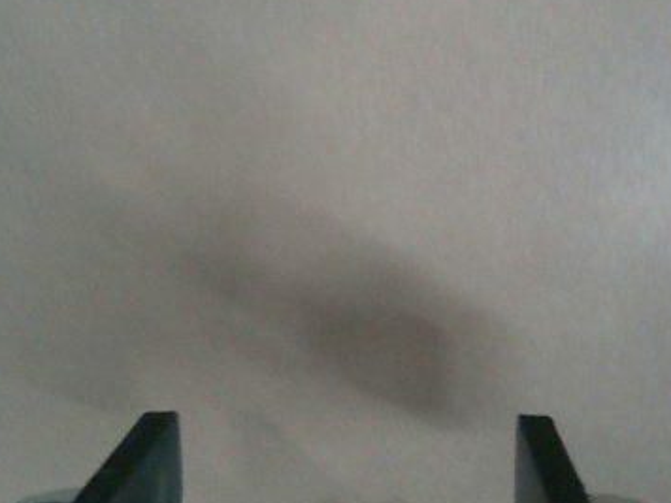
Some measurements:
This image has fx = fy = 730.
| camera-to-spot at (x=622, y=287) distance | 0.167 m |
| camera range to the spot at (x=327, y=63) | 0.158 m |
| est. distance the spot at (x=208, y=370) to the spot at (x=345, y=443) | 0.038 m |
| sensor-to-spot at (x=95, y=243) distance | 0.172 m |
| the spot at (x=596, y=332) z-depth | 0.170 m |
